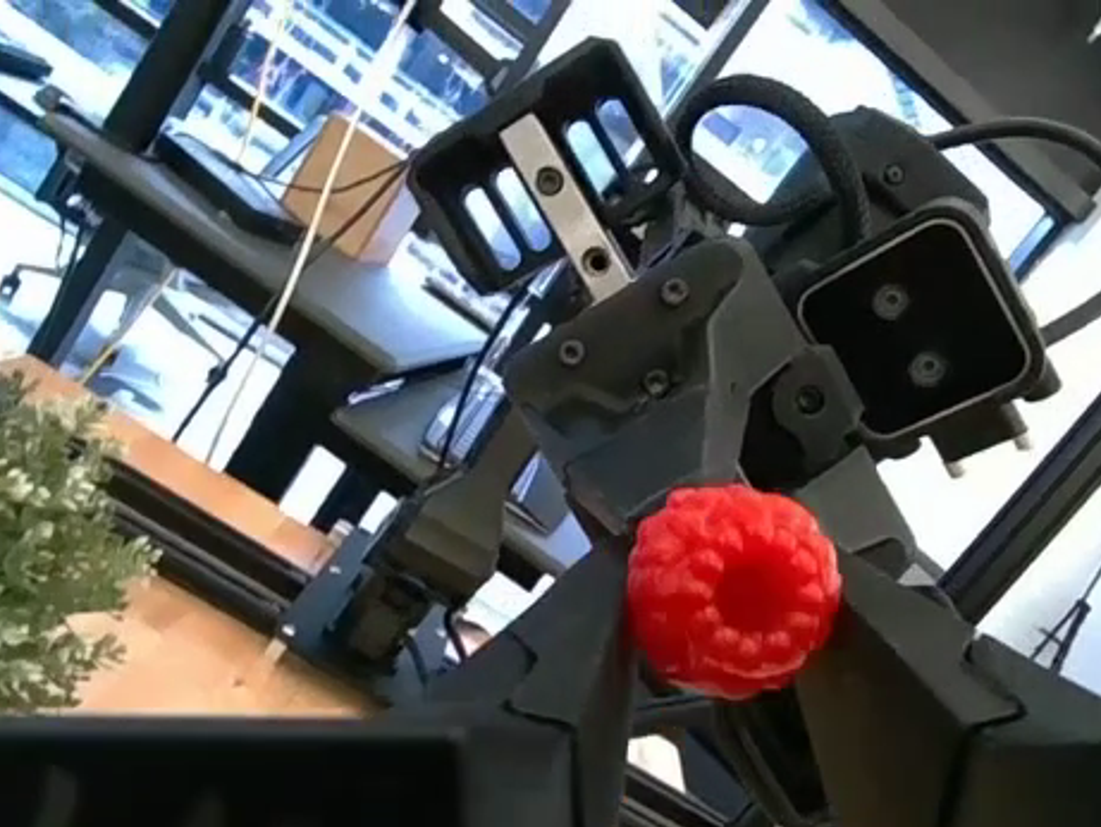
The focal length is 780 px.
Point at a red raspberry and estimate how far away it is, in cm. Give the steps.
Position in the image: (732, 560)
Edges: (628, 559), (831, 622)
Size in the image = sqrt((831 - 628)**2 + (622 - 559)**2) = 213 px
Real size ~ 2.4 cm
Depth = focal length * real size / size in the image = 780 * 2.4 / 213 = 8.8 cm
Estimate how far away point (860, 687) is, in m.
0.078
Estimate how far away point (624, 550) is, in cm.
9.9
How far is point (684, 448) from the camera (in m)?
0.137
